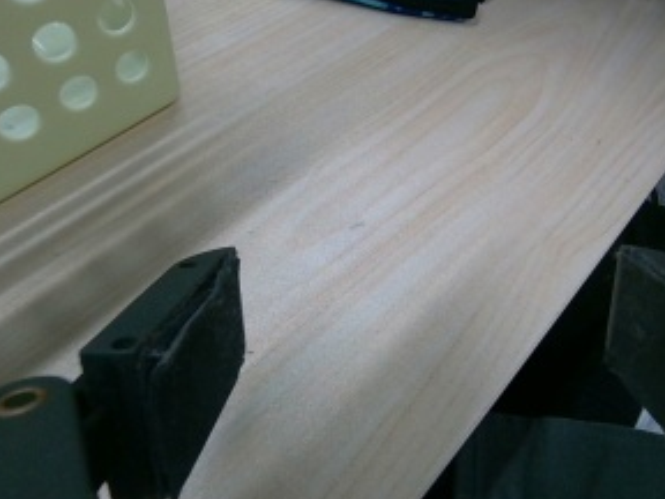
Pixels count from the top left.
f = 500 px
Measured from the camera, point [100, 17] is 11.8 centimetres away.
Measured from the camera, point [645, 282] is 8.2 centimetres away.
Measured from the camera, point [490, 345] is 13.0 centimetres away.
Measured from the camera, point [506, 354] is 12.9 centimetres away.
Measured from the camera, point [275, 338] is 12.7 centimetres away.
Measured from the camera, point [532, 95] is 17.6 centimetres away.
